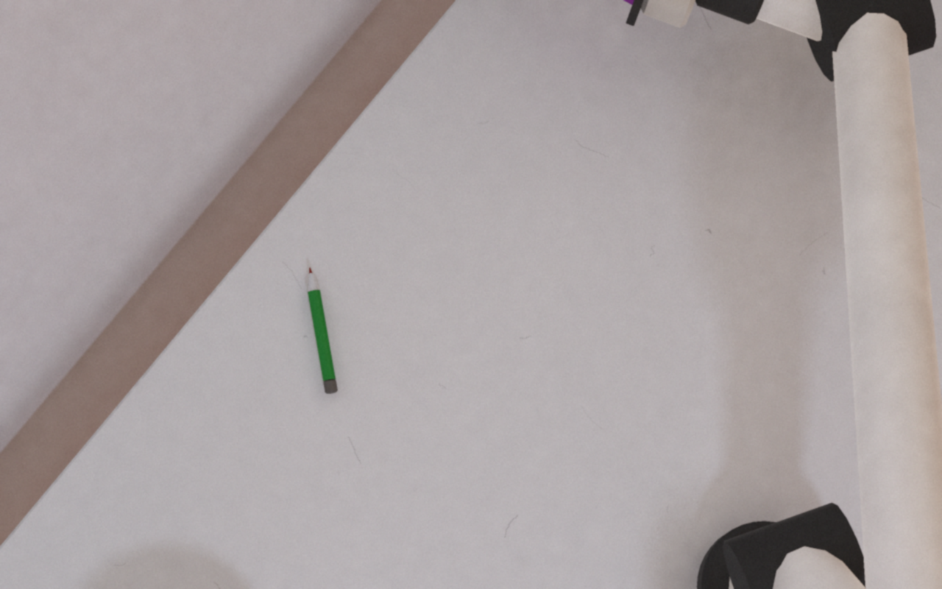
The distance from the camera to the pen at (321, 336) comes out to 147 cm.
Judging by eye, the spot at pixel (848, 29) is 141 cm from the camera.
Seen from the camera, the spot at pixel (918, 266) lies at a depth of 127 cm.
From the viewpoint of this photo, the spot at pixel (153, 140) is 131 cm away.
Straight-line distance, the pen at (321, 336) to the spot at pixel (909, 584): 50 cm.
